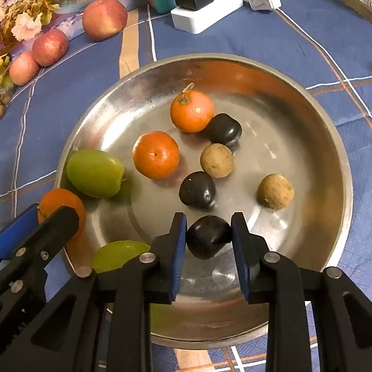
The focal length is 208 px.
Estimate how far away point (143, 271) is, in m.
0.07
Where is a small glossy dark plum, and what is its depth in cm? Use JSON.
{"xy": [208, 236], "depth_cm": 10.4}
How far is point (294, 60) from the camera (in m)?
0.20
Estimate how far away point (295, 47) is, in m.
0.20
